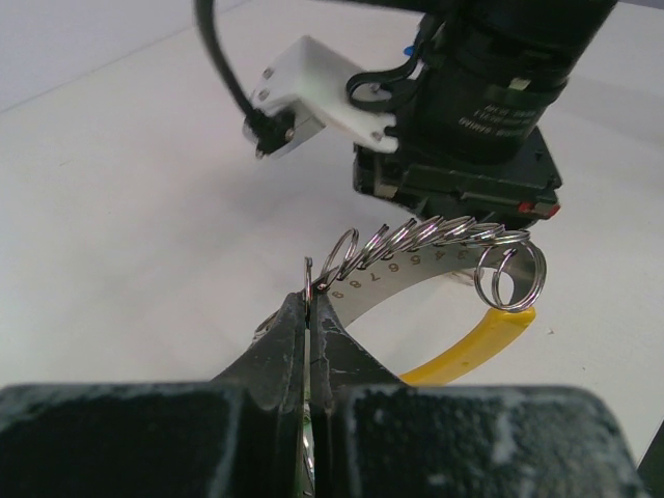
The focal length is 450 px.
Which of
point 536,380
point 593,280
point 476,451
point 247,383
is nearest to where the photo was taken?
point 476,451

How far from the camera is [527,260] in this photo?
0.436ft

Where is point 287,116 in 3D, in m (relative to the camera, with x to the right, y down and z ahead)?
(-0.021, -0.061, 0.206)

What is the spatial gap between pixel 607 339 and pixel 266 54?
50.1 cm

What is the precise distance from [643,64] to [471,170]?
1.404 ft

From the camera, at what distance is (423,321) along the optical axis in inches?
11.74

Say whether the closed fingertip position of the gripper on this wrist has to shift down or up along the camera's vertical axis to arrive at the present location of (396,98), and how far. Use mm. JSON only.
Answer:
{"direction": "up", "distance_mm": 88}

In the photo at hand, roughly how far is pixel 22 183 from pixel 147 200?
0.147 meters

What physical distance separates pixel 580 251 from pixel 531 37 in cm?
21.1

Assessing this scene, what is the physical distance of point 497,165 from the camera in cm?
21.4

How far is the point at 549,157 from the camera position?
8.96 inches

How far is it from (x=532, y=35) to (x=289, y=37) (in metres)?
0.511

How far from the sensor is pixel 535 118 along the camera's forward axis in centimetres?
19.9

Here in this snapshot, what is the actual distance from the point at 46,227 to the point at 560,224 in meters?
0.431

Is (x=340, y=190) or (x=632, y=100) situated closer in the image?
(x=340, y=190)

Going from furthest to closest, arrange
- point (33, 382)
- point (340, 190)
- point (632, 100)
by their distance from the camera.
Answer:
point (632, 100), point (340, 190), point (33, 382)

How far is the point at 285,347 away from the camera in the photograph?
9.7 cm

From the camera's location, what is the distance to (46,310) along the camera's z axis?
1.068 ft

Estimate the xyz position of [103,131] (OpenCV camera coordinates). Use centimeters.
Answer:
(-25.4, -13.1, 48.6)

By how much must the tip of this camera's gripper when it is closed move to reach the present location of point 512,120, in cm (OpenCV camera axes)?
(8.4, -7.3, 4.4)

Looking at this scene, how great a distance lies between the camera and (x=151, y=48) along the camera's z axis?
0.621 m

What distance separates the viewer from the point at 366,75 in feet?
0.681

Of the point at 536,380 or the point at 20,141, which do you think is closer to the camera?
the point at 536,380

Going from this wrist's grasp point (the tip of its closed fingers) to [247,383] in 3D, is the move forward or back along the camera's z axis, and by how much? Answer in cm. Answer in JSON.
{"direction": "back", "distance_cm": 7.3}

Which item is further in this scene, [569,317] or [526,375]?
[569,317]

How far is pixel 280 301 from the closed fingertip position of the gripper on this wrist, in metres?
0.172

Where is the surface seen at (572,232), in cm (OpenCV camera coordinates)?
(18.0, -1.2, 34.2)
